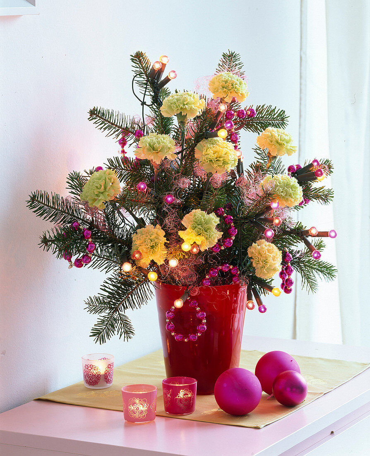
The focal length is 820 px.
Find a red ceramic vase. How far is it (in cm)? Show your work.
Location: (210, 340)
Opposite edges: (197, 392), (208, 287)
Size in the image = sqrt((208 - 197)^2 + (392 - 287)^2) = 106 px
True size: about 19.6 cm
Distance = focal length * true size / size in the image = 820 * 19.6 / 106 = 151.6 cm
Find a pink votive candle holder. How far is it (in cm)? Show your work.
Location: (179, 395)
Opposite edges: (179, 377), (179, 414)
Size in the image = 414 - 377 = 37 px
True size: about 6.5 cm
Distance = focal length * true size / size in the image = 820 * 6.5 / 37 = 144.1 cm
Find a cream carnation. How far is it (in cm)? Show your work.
Location: (182, 105)
Opposite edges: (160, 107), (205, 103)
Size in the image = sqrt((205 - 160)^2 + (107 - 103)^2) = 45 px
True size: about 7.6 cm
Distance = focal length * true size / size in the image = 820 * 7.6 / 45 = 138.5 cm
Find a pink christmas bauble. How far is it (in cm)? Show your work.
Location: (237, 391)
Opposite edges: (224, 372), (251, 411)
Size in the image = sqrt((251 - 224)^2 + (411 - 372)^2) = 47 px
True size: about 8.0 cm
Distance = focal length * true size / size in the image = 820 * 8.0 / 47 = 139.6 cm
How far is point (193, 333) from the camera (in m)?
1.496
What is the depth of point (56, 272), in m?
1.605
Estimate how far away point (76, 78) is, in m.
1.642
